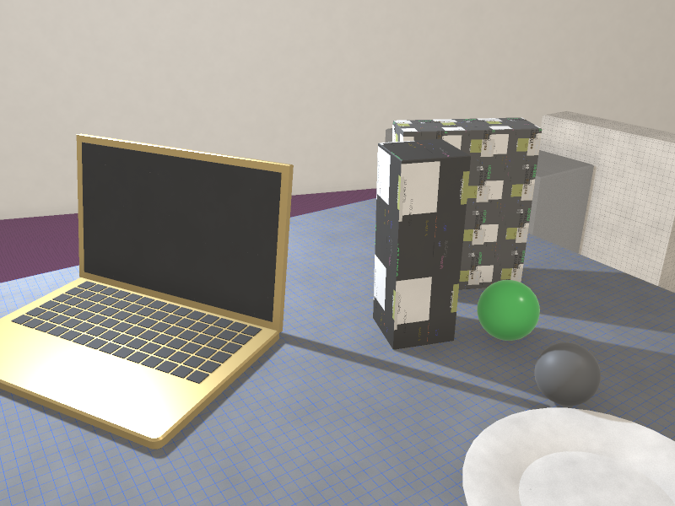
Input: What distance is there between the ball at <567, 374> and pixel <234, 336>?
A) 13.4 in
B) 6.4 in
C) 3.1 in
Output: A
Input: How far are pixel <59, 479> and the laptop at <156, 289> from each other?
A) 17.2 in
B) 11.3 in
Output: B
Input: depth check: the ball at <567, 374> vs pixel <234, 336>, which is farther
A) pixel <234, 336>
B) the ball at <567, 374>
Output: A
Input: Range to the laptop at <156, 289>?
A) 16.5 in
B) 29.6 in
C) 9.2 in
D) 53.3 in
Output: B
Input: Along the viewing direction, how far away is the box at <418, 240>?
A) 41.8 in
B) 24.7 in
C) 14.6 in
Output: B
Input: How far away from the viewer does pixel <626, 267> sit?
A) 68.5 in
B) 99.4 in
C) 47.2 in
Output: A
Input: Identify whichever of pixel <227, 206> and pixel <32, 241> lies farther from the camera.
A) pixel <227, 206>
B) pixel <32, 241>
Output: B
